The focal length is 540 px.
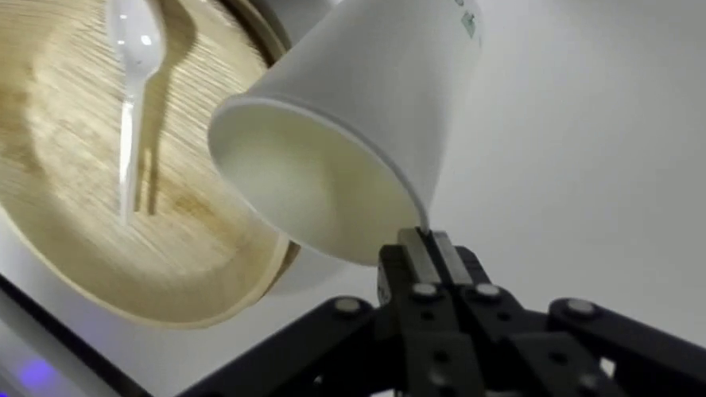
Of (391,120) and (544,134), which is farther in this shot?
(544,134)

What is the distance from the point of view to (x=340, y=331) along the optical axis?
0.110 metres

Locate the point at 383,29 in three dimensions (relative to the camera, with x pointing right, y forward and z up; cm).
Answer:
(1.0, 17.8, 5.5)

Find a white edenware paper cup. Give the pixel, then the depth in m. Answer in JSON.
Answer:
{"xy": [401, 57], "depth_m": 0.172}

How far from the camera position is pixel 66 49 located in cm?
34.0

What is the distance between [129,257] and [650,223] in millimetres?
337

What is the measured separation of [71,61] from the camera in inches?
13.50

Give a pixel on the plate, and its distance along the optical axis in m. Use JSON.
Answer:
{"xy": [54, 169], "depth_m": 0.382}

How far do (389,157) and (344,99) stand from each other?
21 mm

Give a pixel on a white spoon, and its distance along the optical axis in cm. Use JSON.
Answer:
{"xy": [137, 34], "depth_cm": 31.3}

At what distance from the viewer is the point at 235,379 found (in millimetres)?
95

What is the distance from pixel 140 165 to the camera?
1.200 ft

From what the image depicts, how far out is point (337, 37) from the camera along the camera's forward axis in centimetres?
17.3

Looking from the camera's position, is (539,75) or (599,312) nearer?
(599,312)

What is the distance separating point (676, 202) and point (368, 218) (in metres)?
0.181

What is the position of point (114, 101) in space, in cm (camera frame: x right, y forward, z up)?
(-15.7, 34.9, 6.4)

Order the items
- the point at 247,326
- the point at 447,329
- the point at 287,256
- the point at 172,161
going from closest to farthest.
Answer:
the point at 447,329, the point at 287,256, the point at 172,161, the point at 247,326

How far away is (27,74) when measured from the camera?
35.3cm

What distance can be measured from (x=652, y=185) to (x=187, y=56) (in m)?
0.269

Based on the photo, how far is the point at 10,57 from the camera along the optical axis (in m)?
0.342
